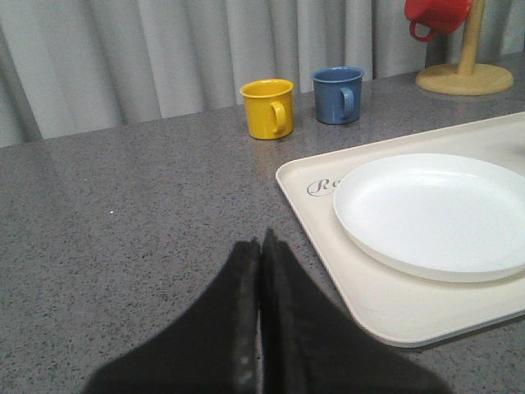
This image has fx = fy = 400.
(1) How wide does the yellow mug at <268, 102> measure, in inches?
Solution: 2.7 inches.
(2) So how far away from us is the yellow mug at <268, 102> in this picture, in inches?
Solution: 21.9 inches.
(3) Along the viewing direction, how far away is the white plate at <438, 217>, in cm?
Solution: 38.2 centimetres.
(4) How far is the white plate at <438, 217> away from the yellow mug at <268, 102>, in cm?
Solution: 27.5 centimetres.
